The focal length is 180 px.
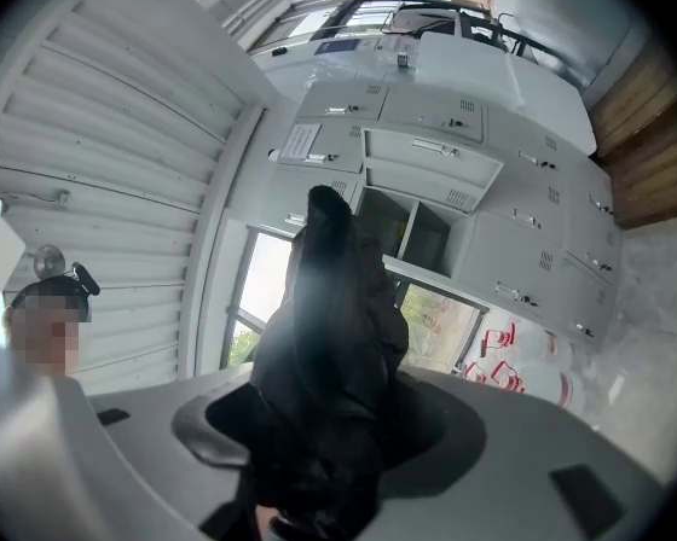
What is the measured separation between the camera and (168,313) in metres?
1.369

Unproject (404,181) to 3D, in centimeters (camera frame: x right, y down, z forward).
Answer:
(24.1, -32.1, 61.3)

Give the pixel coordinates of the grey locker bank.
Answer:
[457, 118]

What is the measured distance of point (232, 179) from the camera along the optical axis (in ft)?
4.777

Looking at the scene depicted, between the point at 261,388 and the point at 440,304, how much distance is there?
1.470 m

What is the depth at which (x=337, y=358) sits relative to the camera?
0.079 m

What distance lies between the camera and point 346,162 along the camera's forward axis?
716 millimetres

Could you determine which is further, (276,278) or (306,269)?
(276,278)

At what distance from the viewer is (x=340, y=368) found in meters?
0.079

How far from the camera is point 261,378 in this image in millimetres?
78

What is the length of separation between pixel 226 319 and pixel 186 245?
905 millimetres

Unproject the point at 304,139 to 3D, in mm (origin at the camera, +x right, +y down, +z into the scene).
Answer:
(-158, -643, 774)

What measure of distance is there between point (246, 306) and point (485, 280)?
1996mm

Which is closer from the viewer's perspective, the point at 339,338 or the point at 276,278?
the point at 339,338

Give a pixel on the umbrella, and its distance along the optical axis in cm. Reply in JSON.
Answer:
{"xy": [336, 320], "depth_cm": 7.9}

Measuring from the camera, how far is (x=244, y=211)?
1.418 metres

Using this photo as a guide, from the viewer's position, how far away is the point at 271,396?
7.6 cm

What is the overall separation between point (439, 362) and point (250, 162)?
238.0 centimetres
